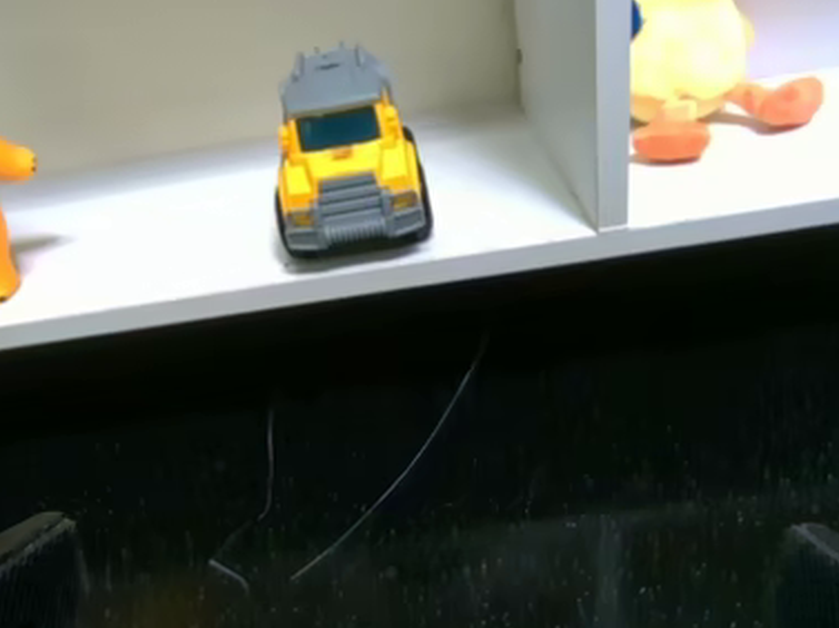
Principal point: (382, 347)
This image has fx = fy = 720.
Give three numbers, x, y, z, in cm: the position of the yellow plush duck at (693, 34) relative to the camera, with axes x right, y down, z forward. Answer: (14.0, -14.0, 32.2)
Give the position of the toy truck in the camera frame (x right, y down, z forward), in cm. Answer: (-1.2, -5.9, 28.3)
